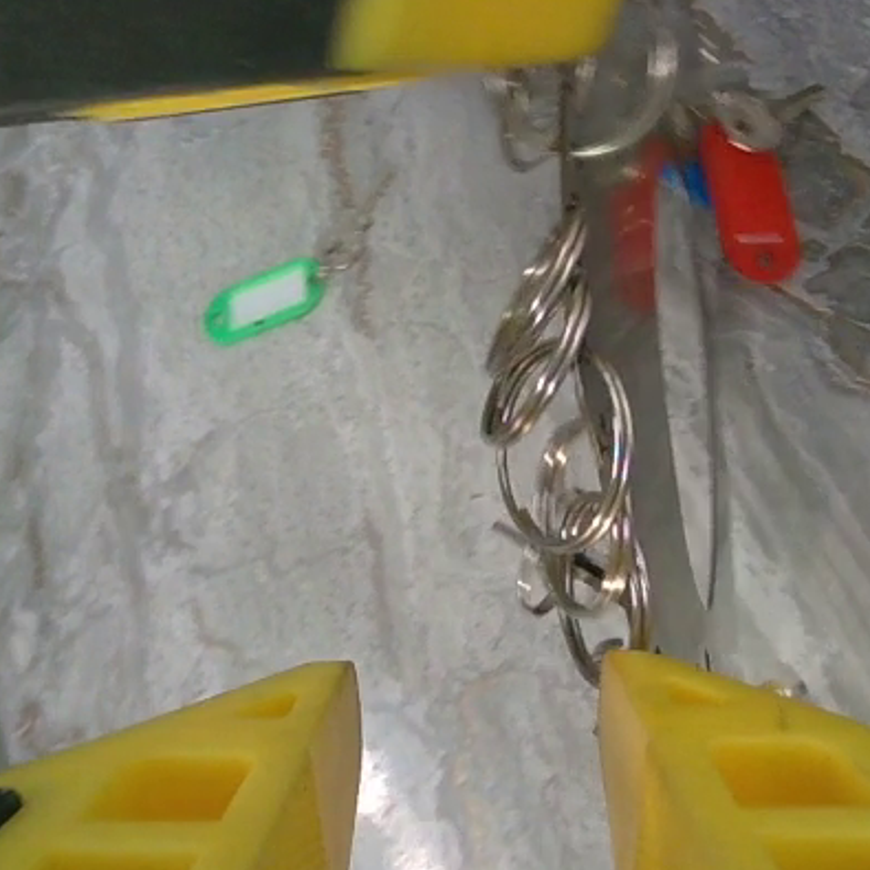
Suppose I mirror this picture across its horizontal axis. Would the red tag at 760,241 then appear on the left or right? -> right
Seen from the camera, is the motion right or left when the hand shifts sideways from where the green tag at 261,305 is to where the red tag at 760,241 is? -> right
Hit the green tag at 261,305 sideways toward the farthest side edge of the frame. Which way is that, right or left? -> right
